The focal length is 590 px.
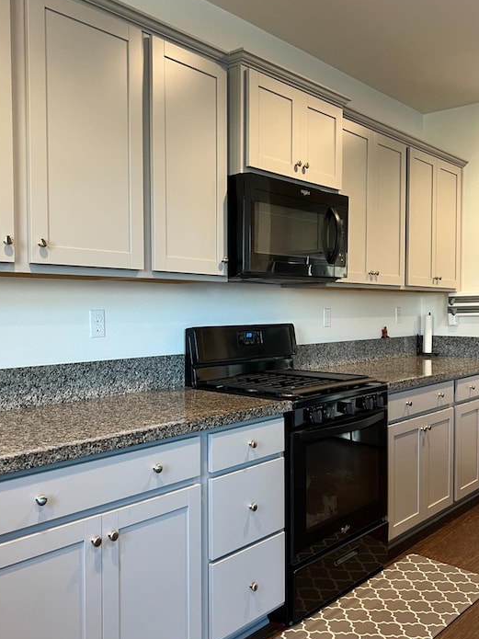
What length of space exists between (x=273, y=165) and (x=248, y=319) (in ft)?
2.65

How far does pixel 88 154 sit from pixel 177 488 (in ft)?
3.72

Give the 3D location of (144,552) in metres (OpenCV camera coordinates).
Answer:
(-0.28, 0.69, 1.74)

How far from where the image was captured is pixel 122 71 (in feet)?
6.73

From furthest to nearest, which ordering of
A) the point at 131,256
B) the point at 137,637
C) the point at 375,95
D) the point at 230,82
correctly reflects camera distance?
1. the point at 375,95
2. the point at 230,82
3. the point at 131,256
4. the point at 137,637

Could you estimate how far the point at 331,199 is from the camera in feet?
9.64

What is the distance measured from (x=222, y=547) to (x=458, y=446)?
2049mm

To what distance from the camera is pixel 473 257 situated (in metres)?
4.30

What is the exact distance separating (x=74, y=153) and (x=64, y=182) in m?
0.11

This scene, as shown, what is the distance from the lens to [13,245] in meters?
1.74

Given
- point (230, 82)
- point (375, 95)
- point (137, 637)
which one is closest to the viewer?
point (137, 637)

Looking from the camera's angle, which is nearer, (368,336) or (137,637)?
(137,637)

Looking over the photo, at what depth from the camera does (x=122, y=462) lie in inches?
65.7

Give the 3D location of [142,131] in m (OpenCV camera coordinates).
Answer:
(-0.35, -0.69, 2.14)

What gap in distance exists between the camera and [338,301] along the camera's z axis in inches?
145

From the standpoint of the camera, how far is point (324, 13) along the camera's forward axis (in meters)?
2.85

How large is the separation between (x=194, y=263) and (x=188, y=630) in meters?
1.30

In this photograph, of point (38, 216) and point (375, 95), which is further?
point (375, 95)

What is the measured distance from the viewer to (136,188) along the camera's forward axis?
2.11 metres

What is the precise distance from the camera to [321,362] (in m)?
3.49

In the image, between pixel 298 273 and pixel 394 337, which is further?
pixel 394 337

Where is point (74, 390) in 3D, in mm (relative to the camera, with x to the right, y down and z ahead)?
(-624, 268, 2201)

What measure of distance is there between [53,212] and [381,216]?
222 centimetres
